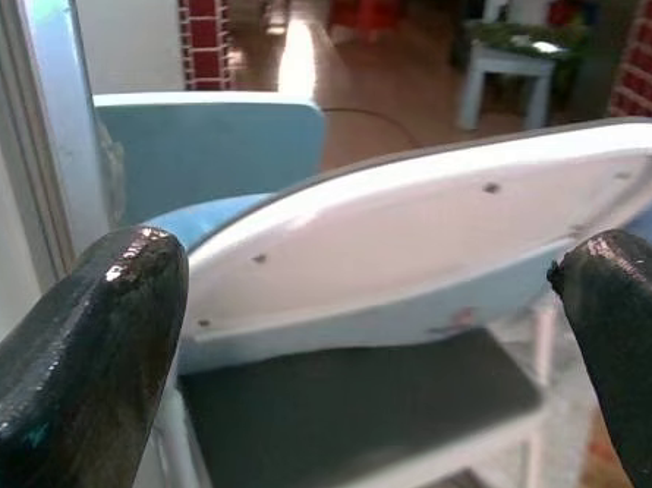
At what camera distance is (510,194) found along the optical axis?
15.09 inches

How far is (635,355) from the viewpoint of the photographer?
3.16 inches

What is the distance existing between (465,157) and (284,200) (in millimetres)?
108

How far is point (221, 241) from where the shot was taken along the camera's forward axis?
328 mm

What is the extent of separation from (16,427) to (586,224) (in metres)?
0.498

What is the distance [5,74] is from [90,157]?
5.3 centimetres

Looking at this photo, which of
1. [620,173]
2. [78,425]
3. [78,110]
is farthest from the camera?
[620,173]

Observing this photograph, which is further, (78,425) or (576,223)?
(576,223)

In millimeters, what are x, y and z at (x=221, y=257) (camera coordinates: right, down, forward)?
(-59, 7, 335)

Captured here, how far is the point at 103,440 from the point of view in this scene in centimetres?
6.9

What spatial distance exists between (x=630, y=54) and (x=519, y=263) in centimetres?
93.2

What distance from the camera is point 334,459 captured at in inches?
21.98

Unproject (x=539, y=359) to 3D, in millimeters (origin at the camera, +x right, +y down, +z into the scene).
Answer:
(248, 134, 686)

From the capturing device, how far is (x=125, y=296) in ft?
0.249

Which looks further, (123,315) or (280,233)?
(280,233)

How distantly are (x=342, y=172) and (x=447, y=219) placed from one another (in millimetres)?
96

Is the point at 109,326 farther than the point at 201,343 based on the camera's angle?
No

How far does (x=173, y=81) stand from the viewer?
970 mm

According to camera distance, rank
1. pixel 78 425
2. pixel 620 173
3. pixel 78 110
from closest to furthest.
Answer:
pixel 78 425, pixel 78 110, pixel 620 173

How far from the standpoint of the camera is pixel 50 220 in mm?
316

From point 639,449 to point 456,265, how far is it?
1.303 ft

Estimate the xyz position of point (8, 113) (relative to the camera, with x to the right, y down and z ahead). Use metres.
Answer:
(-0.154, -0.063, 0.285)

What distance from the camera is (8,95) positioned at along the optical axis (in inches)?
11.06
